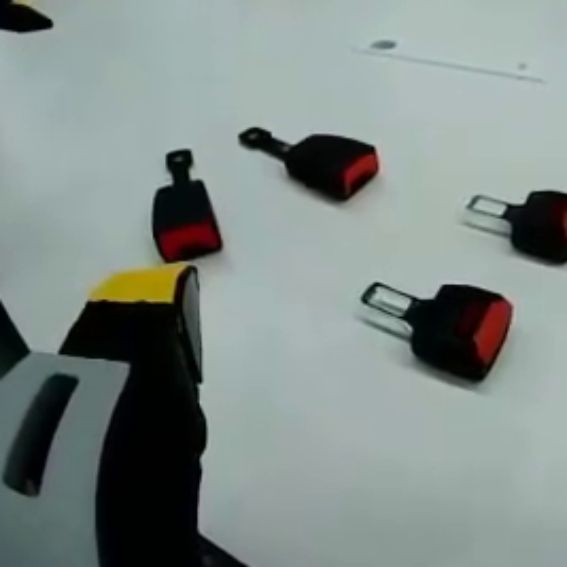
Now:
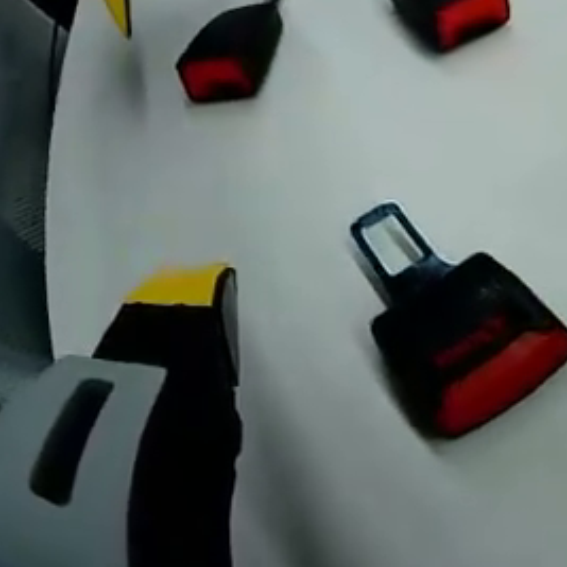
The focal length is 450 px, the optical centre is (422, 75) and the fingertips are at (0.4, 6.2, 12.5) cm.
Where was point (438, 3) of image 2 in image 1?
[337, 165]
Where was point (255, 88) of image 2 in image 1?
[220, 243]
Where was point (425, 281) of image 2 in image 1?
[424, 307]
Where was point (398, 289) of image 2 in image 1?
[411, 317]
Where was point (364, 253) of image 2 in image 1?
[378, 311]
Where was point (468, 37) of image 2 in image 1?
[357, 186]
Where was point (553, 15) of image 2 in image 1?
[403, 164]
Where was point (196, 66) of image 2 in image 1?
[169, 235]
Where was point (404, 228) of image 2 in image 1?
[392, 291]
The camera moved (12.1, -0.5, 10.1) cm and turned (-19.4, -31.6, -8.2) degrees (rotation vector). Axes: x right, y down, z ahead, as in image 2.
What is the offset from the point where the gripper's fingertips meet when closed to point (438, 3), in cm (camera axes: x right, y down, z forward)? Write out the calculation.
Match in image 1: (337, 165)
Lens distortion: small
Without the rotation = (337, 165) rotated by (19.4, 31.6, 8.2) degrees = (594, 13)
Disparity in x = 594 - 438 = 156 px
Pixels from centre = 594 - 422 = 172 px
Depth = (focal length · move right - pixels from centre · move ahead) / disparity = (450 · 12.1 - 172 · 10.1) / 156 = (5445 - 1737.2) / 156 = 3707.8 / 156 = 23.8 cm
Right of the camera = (x - centre x) · depth / focal length = (438 - 422) · 23.8 / 450 = 0.8 cm
Down from the camera = (y - centre y) · depth / focal length = (3 - 75) · 23.8 / 450 = -3.8 cm
Offset = (right, down, depth) - fingertips = (0.8, -3.8, 23.8) - (0.4, 6.2, 12.5) = (0.4, -10.0, 11.3) cm
Would the fingertips close on that exact spot? no
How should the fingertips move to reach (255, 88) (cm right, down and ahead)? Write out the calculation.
Match in image 1: (220, 243)
Lens distortion: too large to triangulate
Depth by eye ≈ 24.8 cm
Right of the camera ≈ -9.7 cm
Down from the camera ≈ 0.8 cm
Offset = (right, down, depth) - fingertips = (-9.7, 0.8, 24.8) - (0.4, 6.2, 12.5) = (-10.1, -5.4, 12.3) cm
Would the fingertips close on that exact spot? no
